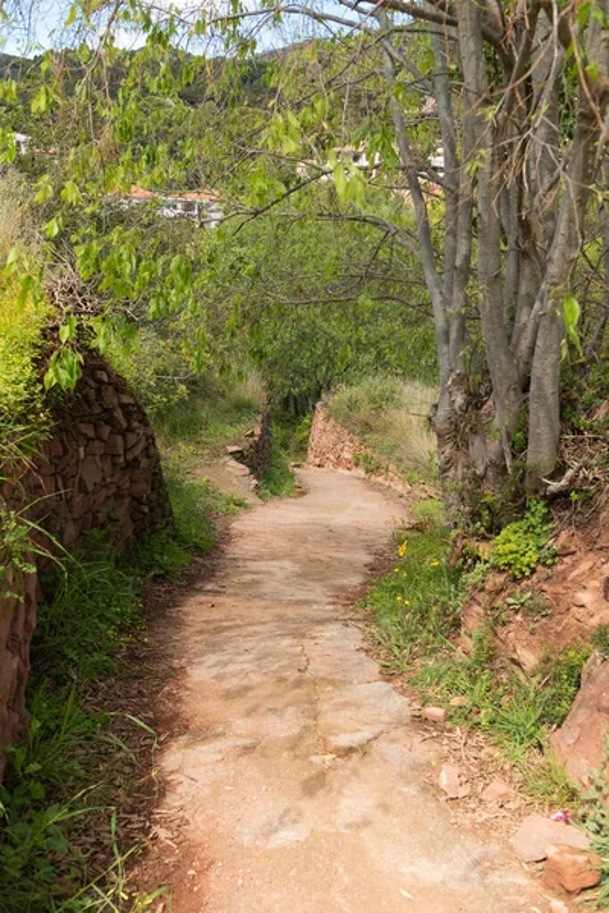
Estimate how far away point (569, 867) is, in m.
2.832
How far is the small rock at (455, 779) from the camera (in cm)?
352.9
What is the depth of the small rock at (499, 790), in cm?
343.9
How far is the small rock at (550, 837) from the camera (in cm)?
305.7
